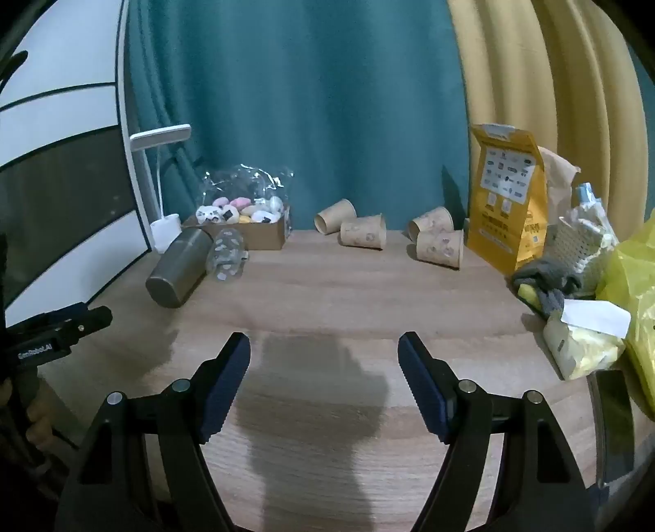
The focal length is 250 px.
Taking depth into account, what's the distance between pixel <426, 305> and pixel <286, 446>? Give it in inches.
10.5 in
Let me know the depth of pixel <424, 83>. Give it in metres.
0.398 m
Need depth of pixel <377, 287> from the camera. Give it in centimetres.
39.7 cm
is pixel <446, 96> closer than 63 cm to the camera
yes
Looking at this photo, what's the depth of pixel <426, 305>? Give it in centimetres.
34.7 cm
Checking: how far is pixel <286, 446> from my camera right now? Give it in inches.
7.5 in
